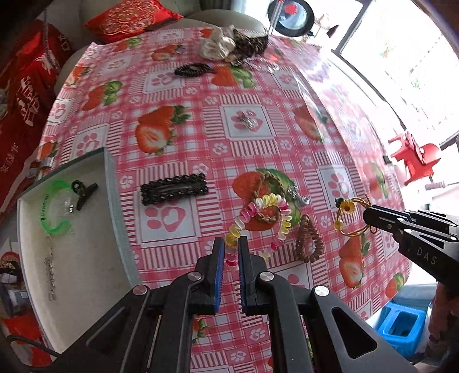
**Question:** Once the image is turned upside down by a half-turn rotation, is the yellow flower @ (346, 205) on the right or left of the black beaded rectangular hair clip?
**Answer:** Left

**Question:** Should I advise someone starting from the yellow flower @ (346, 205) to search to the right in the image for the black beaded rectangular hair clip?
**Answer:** No

